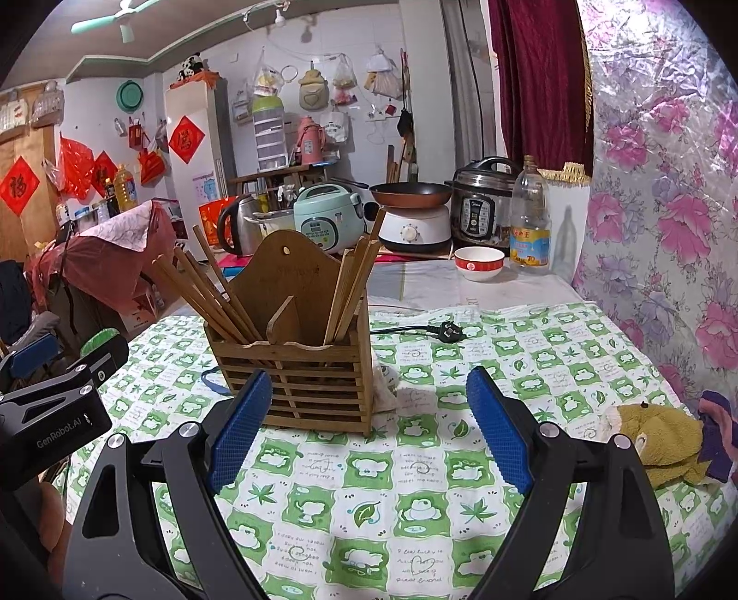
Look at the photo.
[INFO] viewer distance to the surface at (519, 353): 0.351 m
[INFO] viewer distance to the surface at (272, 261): 0.257 m
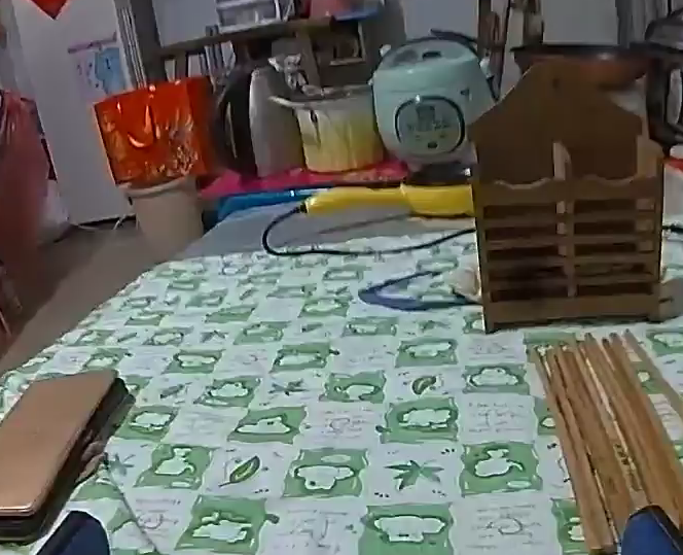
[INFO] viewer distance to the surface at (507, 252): 0.462 m
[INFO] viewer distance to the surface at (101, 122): 2.158 m
